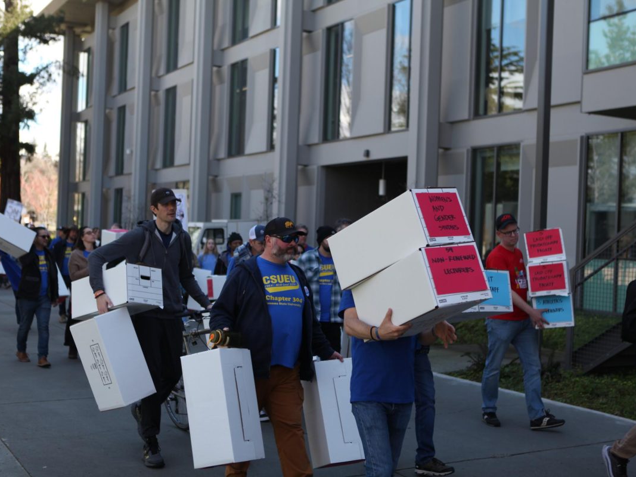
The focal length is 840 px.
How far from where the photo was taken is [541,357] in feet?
38.4

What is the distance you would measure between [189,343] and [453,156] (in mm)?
14932

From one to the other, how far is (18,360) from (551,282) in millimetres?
7522

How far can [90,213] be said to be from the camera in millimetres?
45214

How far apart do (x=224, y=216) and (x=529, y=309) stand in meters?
24.5

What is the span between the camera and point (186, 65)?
34.6m

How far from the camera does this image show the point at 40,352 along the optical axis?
1138cm

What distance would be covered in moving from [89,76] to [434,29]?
31.6 m

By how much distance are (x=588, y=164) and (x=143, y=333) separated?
43.9 feet

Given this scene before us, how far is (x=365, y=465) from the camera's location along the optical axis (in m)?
4.83

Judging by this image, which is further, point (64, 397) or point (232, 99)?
point (232, 99)

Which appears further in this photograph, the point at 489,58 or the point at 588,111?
the point at 489,58

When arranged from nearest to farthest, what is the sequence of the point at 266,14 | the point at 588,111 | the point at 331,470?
1. the point at 331,470
2. the point at 588,111
3. the point at 266,14

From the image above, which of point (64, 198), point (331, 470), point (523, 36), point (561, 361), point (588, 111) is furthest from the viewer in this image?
point (64, 198)

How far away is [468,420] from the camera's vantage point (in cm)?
859

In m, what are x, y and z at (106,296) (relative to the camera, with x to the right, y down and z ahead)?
(-1.64, 0.45, 6.46)

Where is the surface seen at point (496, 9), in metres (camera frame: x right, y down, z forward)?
(4.25, -5.45, 20.01)

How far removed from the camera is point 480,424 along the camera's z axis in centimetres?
840

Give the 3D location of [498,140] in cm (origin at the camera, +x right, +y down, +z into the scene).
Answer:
(429, -233, 1998)

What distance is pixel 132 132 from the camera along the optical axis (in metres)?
40.7

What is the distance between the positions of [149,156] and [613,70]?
27.3 m

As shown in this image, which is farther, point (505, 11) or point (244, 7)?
point (244, 7)

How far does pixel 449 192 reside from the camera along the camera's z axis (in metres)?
4.81
